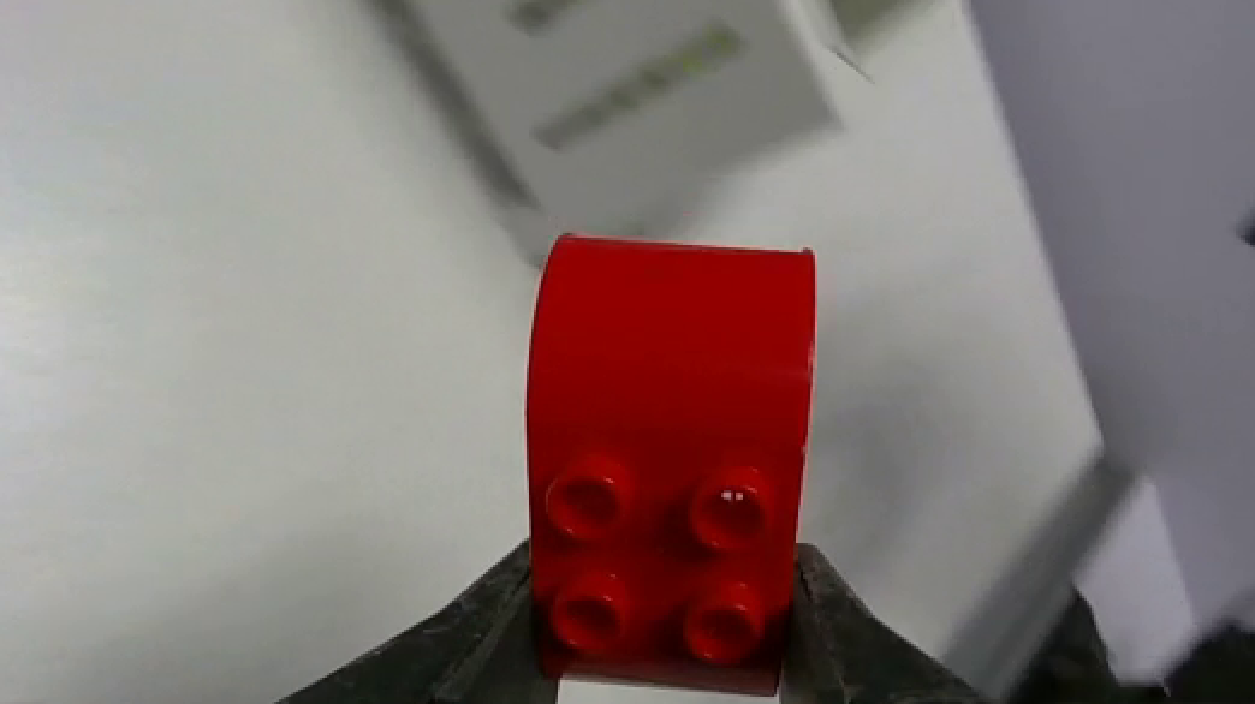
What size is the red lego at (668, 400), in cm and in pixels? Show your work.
Physical span ~ 5.5 cm
Edges: (649, 681), (679, 245)
Span in the image = sqrt((679 - 649)**2 + (681 - 245)**2) = 437 px
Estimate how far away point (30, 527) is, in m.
0.212
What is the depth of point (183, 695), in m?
0.230
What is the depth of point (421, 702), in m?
0.082
